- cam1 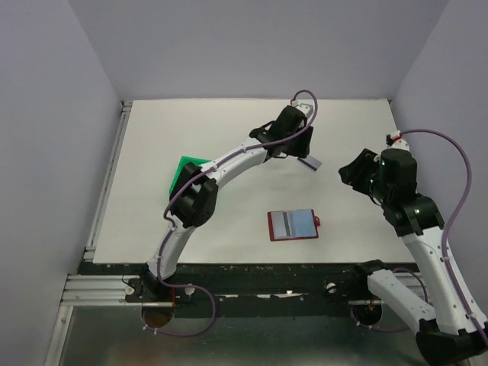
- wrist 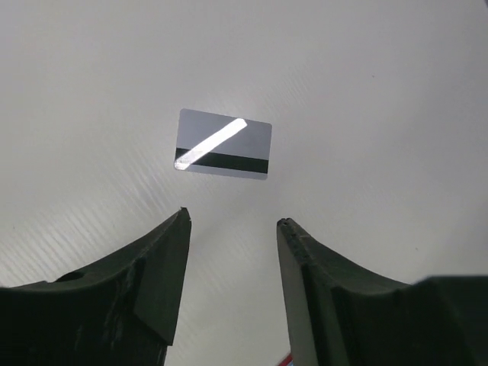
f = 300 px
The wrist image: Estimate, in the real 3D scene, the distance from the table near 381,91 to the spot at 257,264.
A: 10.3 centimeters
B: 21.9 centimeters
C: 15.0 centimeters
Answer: B: 21.9 centimeters
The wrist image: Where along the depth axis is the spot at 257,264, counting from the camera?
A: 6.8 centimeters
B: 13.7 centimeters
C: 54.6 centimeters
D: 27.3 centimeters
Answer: D: 27.3 centimeters
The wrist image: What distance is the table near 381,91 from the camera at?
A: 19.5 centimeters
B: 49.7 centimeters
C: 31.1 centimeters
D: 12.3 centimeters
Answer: C: 31.1 centimeters
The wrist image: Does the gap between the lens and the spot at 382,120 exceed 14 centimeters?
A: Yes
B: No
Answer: A: Yes
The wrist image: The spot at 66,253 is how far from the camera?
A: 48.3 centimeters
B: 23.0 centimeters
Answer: B: 23.0 centimeters
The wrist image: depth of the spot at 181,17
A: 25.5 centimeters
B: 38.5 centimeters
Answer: A: 25.5 centimeters
